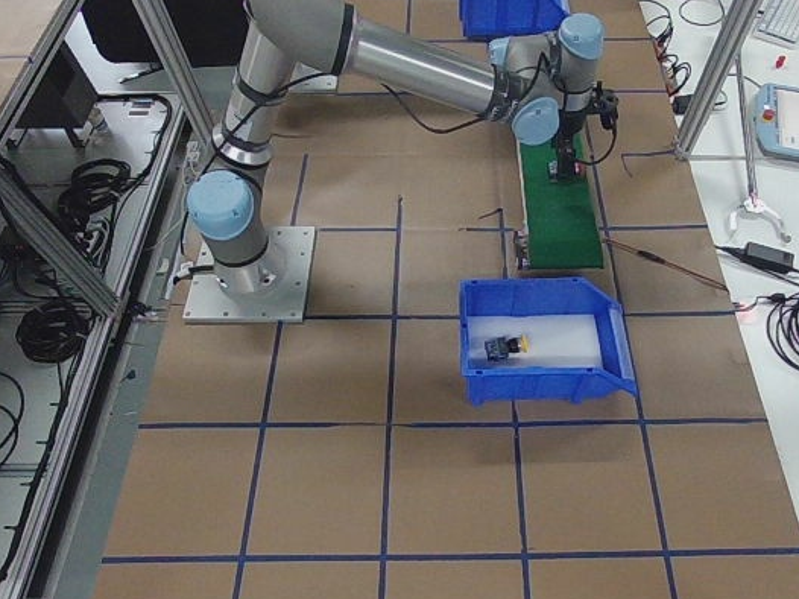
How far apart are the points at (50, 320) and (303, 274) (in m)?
1.30
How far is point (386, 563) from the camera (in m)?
0.94
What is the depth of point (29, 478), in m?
1.68
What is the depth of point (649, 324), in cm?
116.4
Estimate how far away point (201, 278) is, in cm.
120.8
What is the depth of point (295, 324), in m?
1.18
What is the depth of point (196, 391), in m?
1.10
